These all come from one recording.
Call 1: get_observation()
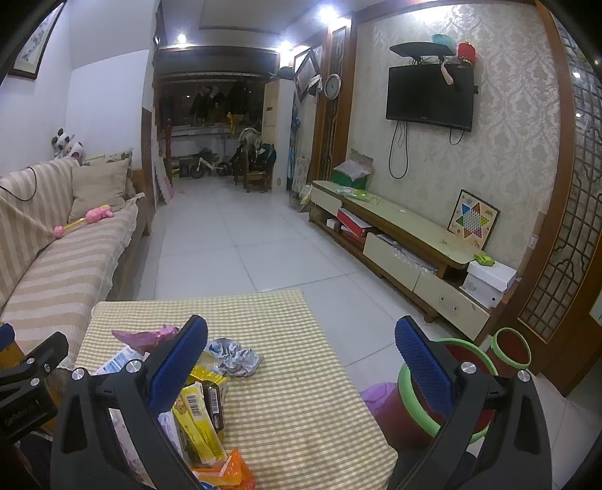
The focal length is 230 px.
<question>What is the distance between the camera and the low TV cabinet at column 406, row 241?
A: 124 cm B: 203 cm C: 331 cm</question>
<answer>A</answer>
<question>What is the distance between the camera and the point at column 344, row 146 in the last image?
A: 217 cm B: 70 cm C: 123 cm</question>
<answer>A</answer>
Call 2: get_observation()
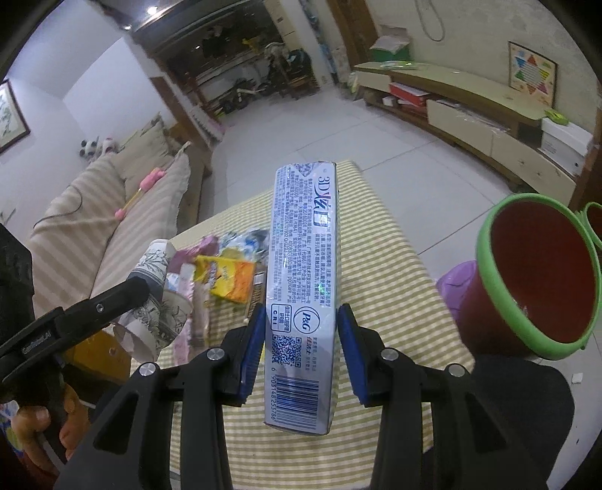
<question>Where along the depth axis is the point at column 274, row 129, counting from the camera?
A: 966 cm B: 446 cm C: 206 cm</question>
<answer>C</answer>
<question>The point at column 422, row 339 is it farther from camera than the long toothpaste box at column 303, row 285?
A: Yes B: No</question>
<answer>A</answer>
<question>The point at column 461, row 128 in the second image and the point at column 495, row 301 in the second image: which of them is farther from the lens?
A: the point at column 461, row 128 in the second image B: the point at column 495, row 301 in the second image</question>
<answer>A</answer>
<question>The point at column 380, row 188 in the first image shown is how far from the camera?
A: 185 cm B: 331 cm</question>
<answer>A</answer>
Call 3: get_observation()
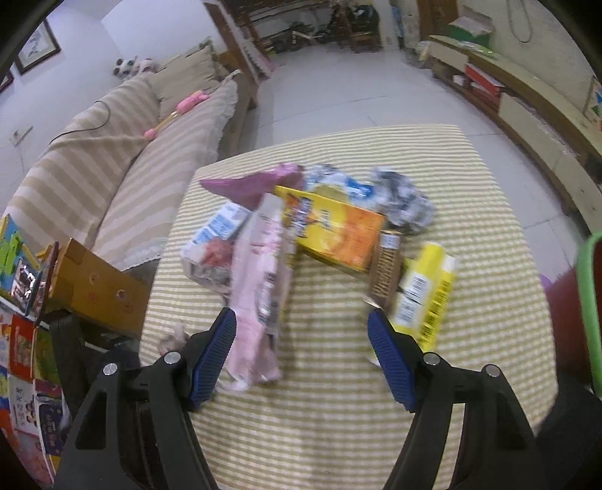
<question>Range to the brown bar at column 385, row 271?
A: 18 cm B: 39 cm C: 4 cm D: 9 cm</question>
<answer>A</answer>
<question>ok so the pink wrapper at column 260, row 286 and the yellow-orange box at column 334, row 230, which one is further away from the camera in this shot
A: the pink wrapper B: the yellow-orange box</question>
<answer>B</answer>
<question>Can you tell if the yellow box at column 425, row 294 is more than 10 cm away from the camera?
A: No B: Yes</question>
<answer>B</answer>
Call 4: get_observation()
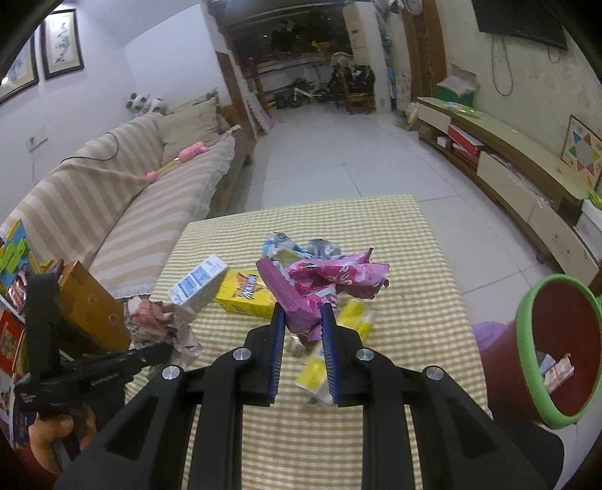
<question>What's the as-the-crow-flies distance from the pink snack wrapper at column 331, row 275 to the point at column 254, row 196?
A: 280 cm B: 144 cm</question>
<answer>B</answer>
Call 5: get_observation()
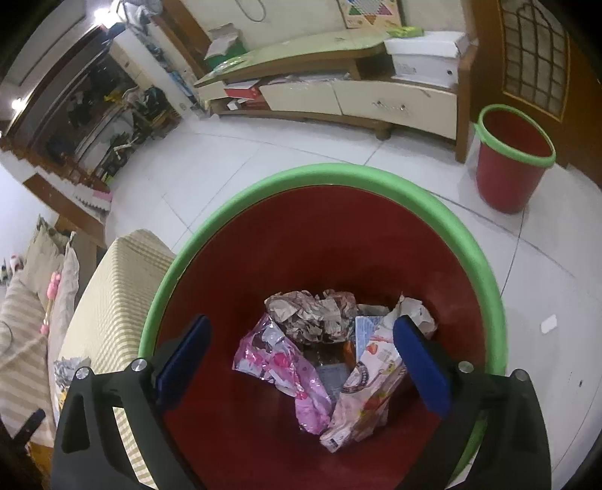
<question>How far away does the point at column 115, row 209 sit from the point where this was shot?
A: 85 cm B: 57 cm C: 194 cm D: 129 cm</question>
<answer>C</answer>
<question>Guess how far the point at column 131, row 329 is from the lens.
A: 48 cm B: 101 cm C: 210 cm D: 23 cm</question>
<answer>D</answer>
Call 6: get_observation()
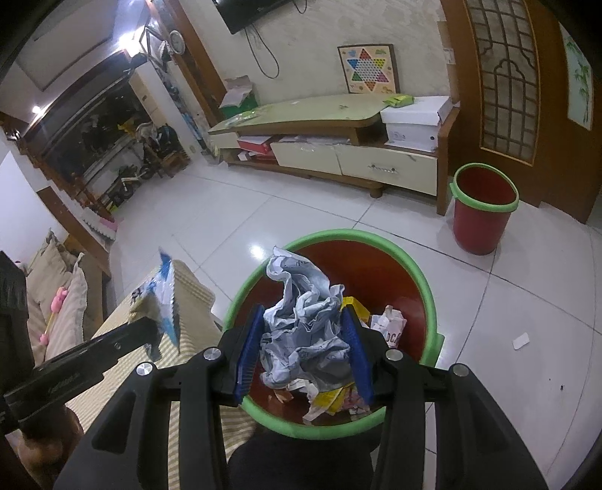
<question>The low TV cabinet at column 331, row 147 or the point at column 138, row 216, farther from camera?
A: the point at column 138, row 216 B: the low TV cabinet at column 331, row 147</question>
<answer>A</answer>
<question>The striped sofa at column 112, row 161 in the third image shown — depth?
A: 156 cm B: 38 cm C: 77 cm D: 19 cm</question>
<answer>C</answer>
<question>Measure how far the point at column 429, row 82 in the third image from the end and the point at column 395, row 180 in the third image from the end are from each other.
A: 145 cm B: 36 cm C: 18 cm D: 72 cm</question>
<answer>A</answer>
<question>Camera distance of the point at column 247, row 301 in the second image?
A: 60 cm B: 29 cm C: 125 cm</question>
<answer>B</answer>
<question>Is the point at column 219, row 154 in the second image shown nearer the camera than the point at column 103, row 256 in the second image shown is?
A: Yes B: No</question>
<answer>B</answer>
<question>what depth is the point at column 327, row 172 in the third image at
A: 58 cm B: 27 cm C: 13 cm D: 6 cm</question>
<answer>B</answer>
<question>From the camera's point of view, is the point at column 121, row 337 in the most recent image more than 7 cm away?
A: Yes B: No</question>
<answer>A</answer>
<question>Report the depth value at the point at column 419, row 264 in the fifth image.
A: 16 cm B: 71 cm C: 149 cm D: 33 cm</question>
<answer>A</answer>
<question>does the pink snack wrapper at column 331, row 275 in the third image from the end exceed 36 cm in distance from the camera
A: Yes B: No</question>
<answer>B</answer>
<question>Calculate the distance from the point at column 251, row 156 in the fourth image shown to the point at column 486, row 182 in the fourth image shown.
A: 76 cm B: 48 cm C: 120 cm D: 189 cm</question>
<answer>D</answer>
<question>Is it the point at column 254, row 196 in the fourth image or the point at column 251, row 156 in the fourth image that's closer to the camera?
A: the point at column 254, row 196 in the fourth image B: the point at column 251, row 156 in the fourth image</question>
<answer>A</answer>
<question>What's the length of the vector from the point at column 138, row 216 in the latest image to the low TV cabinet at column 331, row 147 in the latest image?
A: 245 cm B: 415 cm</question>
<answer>A</answer>
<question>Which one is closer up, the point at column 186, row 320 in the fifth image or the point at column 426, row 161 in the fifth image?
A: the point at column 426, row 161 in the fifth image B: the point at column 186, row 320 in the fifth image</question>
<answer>B</answer>
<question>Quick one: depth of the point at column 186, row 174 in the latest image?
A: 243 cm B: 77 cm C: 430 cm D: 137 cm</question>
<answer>A</answer>
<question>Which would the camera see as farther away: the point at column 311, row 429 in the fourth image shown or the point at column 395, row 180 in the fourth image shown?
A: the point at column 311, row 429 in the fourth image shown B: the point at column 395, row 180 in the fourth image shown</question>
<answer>B</answer>
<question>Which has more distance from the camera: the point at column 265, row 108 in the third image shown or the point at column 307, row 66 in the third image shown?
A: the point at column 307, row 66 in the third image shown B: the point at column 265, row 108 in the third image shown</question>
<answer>A</answer>
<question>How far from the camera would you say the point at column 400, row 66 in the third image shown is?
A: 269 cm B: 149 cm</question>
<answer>B</answer>
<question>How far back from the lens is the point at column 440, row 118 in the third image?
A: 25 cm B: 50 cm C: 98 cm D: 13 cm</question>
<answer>C</answer>
